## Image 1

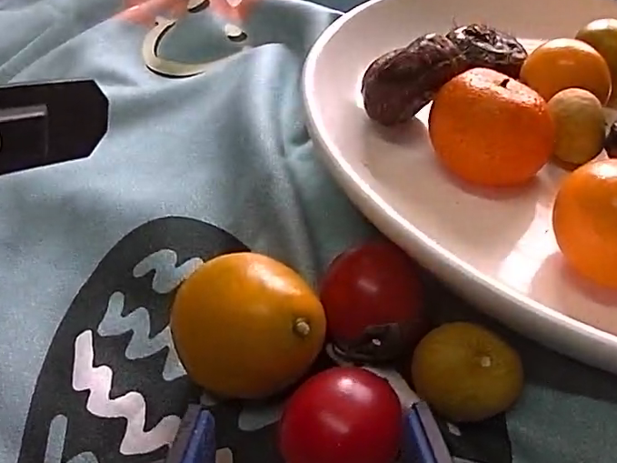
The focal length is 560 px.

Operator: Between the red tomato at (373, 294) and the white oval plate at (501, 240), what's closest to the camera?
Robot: The red tomato.
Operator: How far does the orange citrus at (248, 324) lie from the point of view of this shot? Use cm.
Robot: 13.0 cm.
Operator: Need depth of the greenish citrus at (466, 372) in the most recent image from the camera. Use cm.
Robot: 12.6 cm.
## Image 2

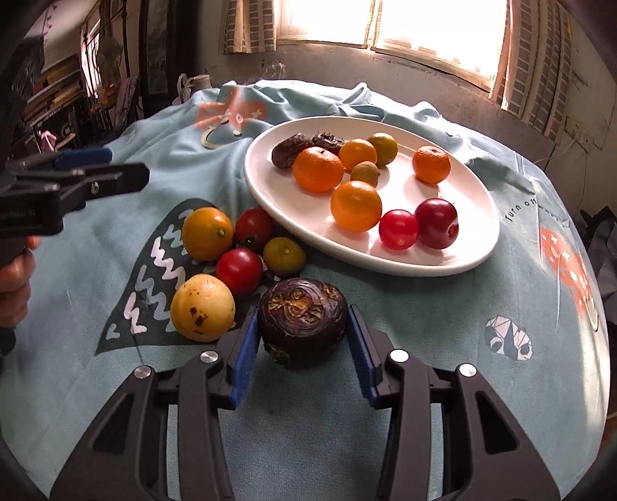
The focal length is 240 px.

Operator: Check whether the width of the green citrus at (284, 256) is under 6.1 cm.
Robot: Yes.
